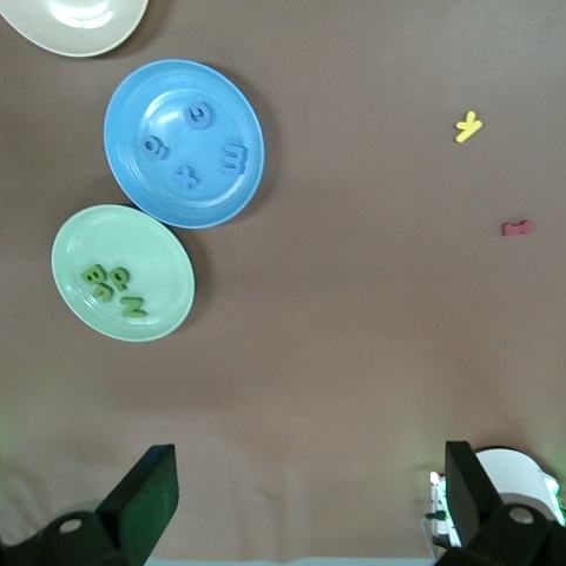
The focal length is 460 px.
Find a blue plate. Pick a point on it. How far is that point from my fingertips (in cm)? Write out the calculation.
Where the fingertips would meet: at (310, 450), depth ≈ 16.4 cm
Blue plate: at (185, 146), depth ≈ 57.1 cm
Ahead = object depth - fingertip depth = 57.1 - 16.4 = 40.7 cm
Right of the fingertips ≈ -18.4 cm
Down from the fingertips ≈ -23.3 cm
Straight-line distance = √(ahead² + right² + down²) = √(40.7² + (-18.4)² + (-23.3)²) = 50.4 cm
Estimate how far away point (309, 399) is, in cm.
70.6
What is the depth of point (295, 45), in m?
0.53
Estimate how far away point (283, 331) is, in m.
0.67
